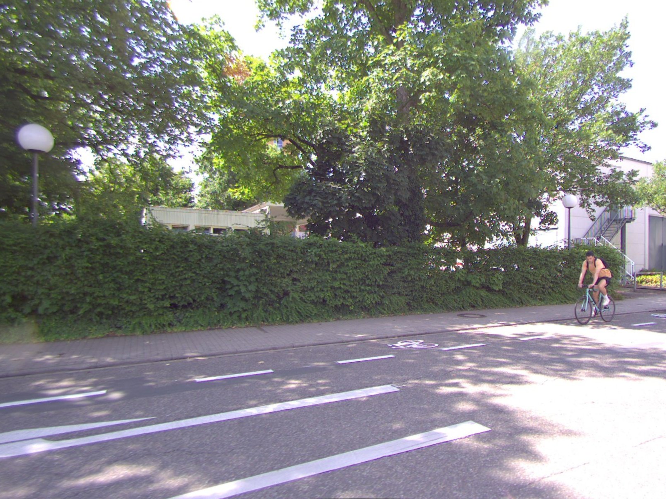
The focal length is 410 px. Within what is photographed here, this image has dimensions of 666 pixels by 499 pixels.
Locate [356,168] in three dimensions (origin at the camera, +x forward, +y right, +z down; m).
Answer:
(10.21, 0.60, -1.94)

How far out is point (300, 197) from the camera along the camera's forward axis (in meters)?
11.3

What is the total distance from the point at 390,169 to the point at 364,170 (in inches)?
41.5

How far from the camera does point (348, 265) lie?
1046 cm

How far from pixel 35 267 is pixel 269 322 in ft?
14.6

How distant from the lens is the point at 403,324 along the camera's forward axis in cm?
908

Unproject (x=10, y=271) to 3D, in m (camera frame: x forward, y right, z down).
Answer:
(7.67, -5.69, 0.37)

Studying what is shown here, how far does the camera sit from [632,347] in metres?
6.63

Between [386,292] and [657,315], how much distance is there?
24.0 ft

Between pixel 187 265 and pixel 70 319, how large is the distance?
7.47 ft

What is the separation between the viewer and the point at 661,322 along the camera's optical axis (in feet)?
30.5

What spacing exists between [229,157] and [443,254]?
9401mm

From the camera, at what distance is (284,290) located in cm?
1049

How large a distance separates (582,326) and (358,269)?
210 inches

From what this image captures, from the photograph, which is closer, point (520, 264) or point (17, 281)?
point (17, 281)

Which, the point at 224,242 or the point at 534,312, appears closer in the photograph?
the point at 224,242

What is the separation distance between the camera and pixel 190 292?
29.5 ft

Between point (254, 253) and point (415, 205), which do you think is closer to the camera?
point (254, 253)

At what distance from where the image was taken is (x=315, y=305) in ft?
33.5

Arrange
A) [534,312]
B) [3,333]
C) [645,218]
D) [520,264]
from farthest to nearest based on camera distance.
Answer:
[645,218], [520,264], [534,312], [3,333]

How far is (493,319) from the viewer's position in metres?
9.68

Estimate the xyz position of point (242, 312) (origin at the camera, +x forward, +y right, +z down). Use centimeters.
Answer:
(941, -203, 135)

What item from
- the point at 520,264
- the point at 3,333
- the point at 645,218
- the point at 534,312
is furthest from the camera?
the point at 645,218
